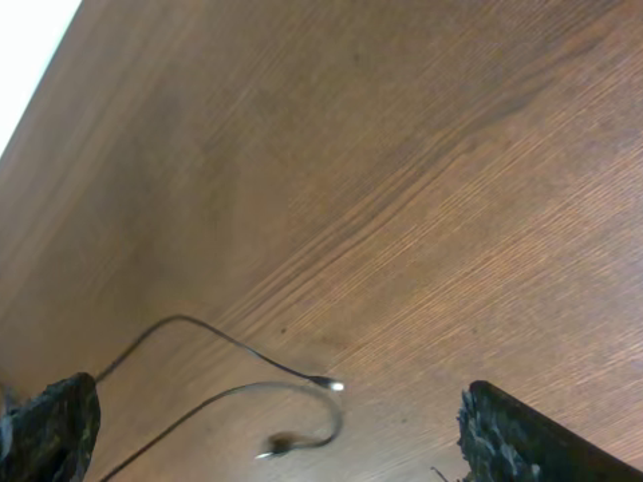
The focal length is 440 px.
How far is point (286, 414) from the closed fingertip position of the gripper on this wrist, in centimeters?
36.7

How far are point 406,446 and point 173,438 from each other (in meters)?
0.28

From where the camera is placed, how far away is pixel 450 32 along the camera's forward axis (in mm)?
336

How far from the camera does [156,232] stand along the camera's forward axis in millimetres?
471

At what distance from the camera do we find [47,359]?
0.58 m

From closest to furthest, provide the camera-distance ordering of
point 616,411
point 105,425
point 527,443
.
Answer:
point 527,443 → point 616,411 → point 105,425

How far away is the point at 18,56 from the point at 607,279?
2.053ft

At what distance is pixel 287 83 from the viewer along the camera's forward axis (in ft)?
1.28

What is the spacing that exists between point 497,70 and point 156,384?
0.47 meters

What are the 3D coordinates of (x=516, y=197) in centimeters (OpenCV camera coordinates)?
(14.3, -3.2, 33.3)

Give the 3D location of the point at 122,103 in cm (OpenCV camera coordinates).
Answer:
(-22.4, -15.5, 47.0)

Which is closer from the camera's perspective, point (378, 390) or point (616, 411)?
point (616, 411)

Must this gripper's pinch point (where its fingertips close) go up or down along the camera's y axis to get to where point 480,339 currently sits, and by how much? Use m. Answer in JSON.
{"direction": "down", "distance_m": 0.043}

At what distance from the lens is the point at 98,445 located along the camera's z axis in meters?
0.56

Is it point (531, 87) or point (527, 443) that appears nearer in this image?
point (527, 443)

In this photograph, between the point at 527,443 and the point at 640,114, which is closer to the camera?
the point at 527,443

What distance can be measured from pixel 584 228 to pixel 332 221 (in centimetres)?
18.8

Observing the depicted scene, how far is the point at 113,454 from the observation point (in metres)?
0.54

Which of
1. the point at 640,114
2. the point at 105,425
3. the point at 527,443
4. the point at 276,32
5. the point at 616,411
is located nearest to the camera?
the point at 527,443

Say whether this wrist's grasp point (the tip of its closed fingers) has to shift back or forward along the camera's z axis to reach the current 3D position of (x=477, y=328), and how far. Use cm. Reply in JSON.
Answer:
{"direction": "forward", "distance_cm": 25.9}

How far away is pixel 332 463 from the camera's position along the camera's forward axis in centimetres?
41.9

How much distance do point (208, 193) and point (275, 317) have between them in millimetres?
143

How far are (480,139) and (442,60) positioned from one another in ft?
0.22

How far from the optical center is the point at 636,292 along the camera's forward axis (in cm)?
31.2

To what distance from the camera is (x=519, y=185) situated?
1.085 ft

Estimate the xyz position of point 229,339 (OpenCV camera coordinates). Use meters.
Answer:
(-0.097, 0.103, 0.449)

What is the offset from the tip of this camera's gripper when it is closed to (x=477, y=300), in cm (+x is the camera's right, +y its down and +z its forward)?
(12.9, 1.2, 25.7)
